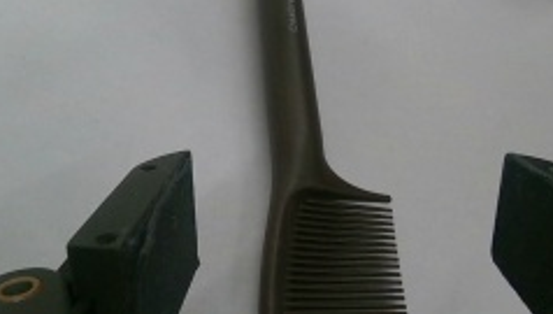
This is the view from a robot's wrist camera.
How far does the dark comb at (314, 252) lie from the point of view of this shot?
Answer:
About 6.3 inches
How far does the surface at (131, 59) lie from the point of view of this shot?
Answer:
About 7.3 inches
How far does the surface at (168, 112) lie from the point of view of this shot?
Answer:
About 7.0 inches
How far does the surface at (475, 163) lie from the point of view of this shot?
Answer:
About 8.5 inches
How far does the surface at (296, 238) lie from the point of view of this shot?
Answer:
About 6.3 inches
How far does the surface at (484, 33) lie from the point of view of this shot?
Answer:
About 10.8 inches
